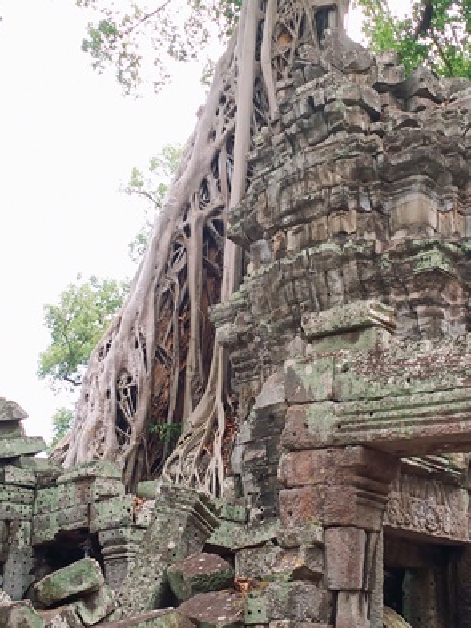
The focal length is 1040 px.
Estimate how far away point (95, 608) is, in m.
6.449
